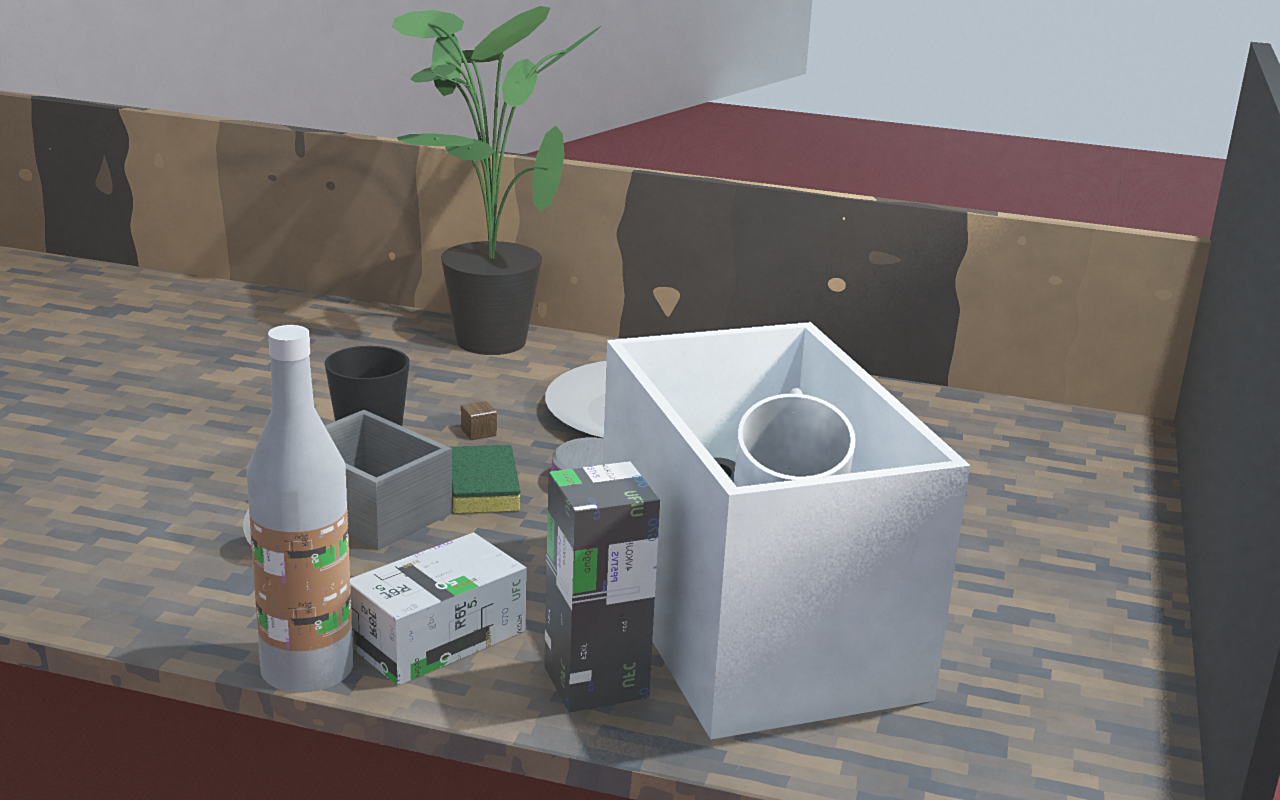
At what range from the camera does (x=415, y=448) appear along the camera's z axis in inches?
60.49

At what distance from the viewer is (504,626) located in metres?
1.337

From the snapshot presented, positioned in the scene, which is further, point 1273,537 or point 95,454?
point 95,454

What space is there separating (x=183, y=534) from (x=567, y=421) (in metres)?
0.431

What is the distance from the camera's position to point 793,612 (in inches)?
47.36

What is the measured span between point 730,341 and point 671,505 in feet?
0.717

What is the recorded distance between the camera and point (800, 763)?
3.961 feet

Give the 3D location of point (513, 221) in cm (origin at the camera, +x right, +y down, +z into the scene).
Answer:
(-15.9, -22.4, 195.0)

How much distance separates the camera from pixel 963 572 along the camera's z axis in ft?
4.862

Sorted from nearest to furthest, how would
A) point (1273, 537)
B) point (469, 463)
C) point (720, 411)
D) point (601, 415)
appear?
point (1273, 537), point (720, 411), point (469, 463), point (601, 415)

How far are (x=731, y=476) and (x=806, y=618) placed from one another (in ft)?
0.601

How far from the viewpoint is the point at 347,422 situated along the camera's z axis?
1.559 meters

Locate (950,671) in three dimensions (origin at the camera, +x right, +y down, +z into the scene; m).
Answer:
(0.266, 0.233, 1.330)

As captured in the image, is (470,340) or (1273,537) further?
(470,340)

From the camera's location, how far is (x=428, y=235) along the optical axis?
199.1 centimetres

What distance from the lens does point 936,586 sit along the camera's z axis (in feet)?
4.065

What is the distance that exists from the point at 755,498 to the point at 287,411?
36.1 cm

